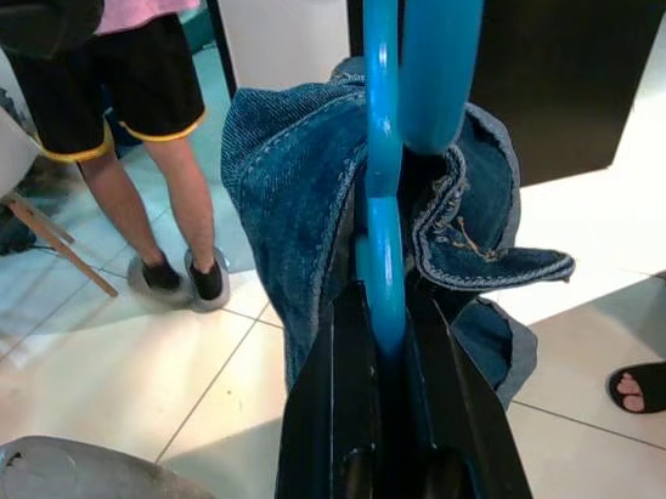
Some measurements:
Compare pixel (327,95) with pixel (21,494): which one is closer to the camera? Answer in JSON.
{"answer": "pixel (327,95)"}

Pick the farther one: pixel (174,156) or pixel (278,493). Answer in JSON.
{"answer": "pixel (174,156)"}

What's nearer the camera in this picture, pixel (180,162) or pixel (306,251)? Answer in JSON.
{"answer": "pixel (306,251)"}

